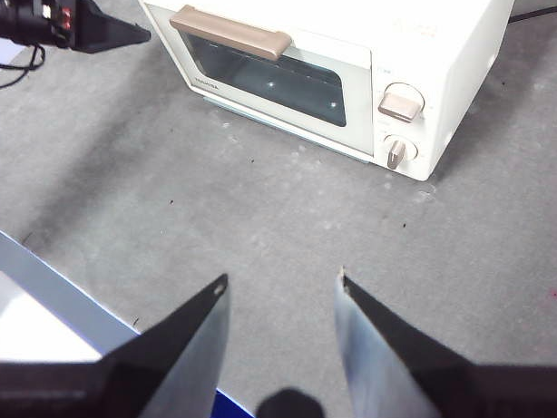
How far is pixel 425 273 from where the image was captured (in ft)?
1.442

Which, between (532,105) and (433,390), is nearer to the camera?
(433,390)

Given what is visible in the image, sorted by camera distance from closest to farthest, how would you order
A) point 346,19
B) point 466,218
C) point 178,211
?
1. point 346,19
2. point 466,218
3. point 178,211

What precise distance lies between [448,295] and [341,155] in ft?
0.698

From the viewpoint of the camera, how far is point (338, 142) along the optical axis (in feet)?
1.631

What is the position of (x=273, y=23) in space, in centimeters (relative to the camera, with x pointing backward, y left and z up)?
(-37.0, 0.4, 16.9)

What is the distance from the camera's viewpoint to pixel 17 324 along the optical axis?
1.687ft

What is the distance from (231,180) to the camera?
0.548 metres

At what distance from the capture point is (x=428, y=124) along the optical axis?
0.370 meters

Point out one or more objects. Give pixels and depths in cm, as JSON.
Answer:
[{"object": "oven", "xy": [348, 53], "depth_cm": 35.2}]

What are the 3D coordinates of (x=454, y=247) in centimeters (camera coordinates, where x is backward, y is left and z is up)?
(-44.5, -19.2, -4.2)

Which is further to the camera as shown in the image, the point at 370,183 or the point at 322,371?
the point at 370,183

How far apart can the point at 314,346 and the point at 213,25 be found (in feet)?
1.114

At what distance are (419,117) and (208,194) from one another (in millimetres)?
291

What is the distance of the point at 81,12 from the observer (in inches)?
17.65

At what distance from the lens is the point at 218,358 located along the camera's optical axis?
110mm

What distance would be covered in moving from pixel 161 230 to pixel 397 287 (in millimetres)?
302

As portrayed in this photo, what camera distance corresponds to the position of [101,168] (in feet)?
1.987
